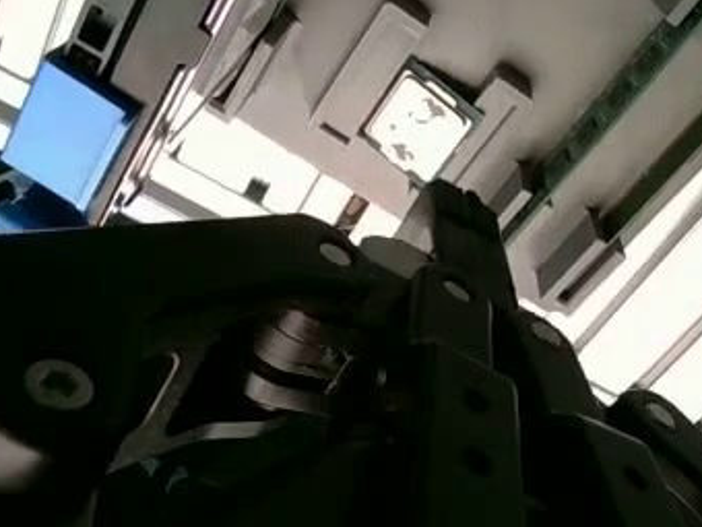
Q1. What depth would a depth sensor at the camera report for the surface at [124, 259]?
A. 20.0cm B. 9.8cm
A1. B

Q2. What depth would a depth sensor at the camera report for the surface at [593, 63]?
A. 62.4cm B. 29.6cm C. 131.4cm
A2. B

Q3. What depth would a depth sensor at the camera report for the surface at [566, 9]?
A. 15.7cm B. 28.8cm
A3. B

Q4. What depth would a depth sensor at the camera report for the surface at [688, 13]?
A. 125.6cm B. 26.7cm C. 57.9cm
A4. B

